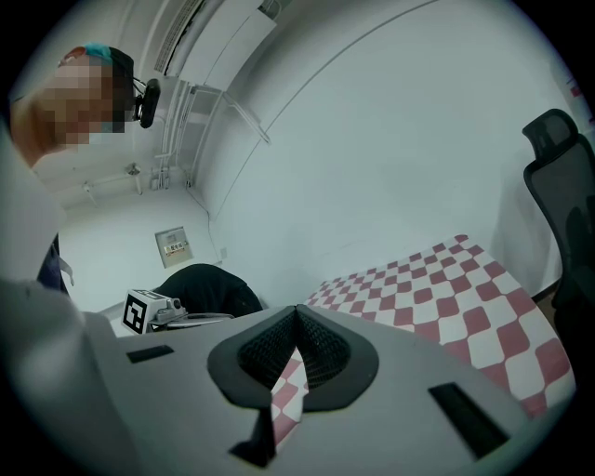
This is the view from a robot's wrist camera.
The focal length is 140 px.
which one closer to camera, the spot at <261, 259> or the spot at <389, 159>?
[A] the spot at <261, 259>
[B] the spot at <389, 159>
B
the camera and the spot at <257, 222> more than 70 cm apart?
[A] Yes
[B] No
A
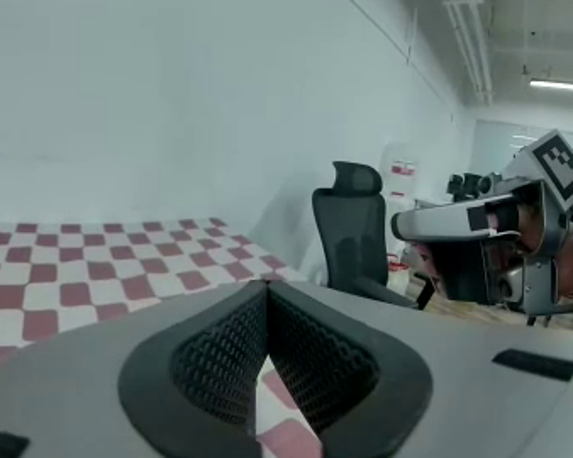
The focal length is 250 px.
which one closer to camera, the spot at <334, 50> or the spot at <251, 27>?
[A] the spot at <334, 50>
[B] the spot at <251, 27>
B
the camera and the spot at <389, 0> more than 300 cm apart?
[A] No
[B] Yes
A
